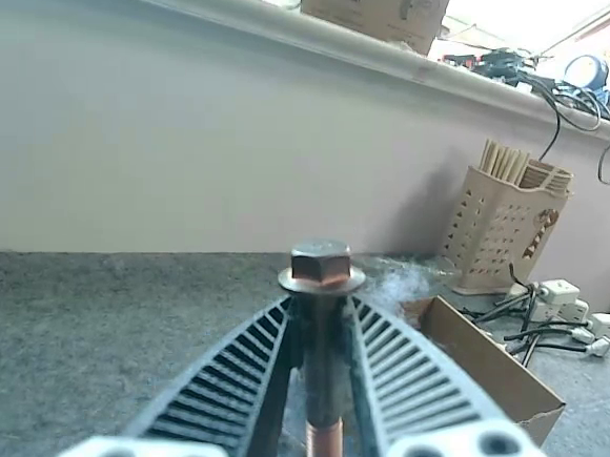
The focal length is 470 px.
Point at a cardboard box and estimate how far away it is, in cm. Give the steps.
Location: (529, 402)
Edges: (423, 300), (553, 425)
Apparent span = √((553 − 423)² + (425 − 300)²) = 180 px
True span ≈ 15.7 cm
Distance from the camera = focal length × true span ÷ apparent span = 470 × 15.7 ÷ 180 = 41.0 cm
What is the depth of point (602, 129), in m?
0.761
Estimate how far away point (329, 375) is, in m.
0.135
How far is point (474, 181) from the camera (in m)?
0.594
